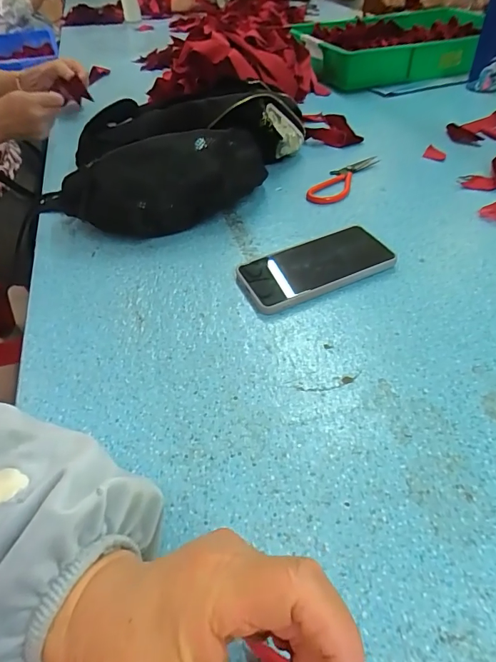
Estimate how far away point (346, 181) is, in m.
0.605
